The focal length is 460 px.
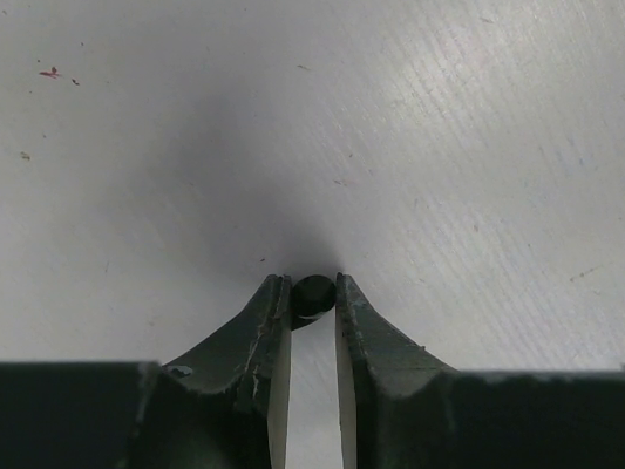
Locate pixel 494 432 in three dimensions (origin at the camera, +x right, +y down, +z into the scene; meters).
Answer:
(0.012, 0.013, 0.031)

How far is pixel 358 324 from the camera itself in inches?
3.88

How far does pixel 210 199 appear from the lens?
0.144 metres

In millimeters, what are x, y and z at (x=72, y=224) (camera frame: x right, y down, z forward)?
(-78, -3, 149)

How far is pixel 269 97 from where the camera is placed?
0.435ft

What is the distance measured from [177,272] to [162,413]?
0.121 m

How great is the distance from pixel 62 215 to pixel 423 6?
0.416 ft

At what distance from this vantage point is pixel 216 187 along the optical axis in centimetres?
14.3

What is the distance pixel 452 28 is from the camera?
0.124 m

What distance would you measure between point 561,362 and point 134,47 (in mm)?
171

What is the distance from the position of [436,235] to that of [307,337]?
0.183 feet

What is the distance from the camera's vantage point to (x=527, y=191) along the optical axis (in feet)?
0.454

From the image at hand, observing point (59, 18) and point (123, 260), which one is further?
point (123, 260)

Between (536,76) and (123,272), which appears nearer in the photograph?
(536,76)

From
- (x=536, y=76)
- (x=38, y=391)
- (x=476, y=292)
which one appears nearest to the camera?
(x=38, y=391)

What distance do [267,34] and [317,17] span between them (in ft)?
0.047

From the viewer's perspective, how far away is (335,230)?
0.146 m

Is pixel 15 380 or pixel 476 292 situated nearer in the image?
pixel 15 380

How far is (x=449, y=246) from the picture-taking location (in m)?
0.146

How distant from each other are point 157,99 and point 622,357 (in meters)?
0.174

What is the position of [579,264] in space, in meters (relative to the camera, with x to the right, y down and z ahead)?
(0.086, 0.010, 0.146)

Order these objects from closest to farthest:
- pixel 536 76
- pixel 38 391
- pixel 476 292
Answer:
1. pixel 38 391
2. pixel 536 76
3. pixel 476 292

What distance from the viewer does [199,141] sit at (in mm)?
138
